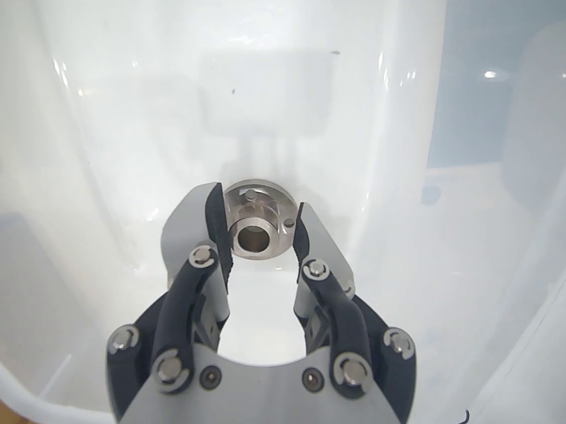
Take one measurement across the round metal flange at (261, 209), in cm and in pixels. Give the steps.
Real size ≈ 4.6 cm
Edge pixels: (258, 179), (267, 258)
Size in pixels = √((267 - 258)² + (258 - 179)²) = 80 px
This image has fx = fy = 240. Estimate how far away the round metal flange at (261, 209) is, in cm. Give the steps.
Distance from the camera = focal length × real size / size in pixels = 240 × 4.6 / 80 = 13.8 cm
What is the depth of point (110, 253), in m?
0.183
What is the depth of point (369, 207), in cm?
15.4
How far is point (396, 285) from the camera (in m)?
0.185
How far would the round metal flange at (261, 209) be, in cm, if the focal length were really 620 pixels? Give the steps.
Distance from the camera = focal length × real size / size in pixels = 620 × 4.6 / 80 = 35.6 cm
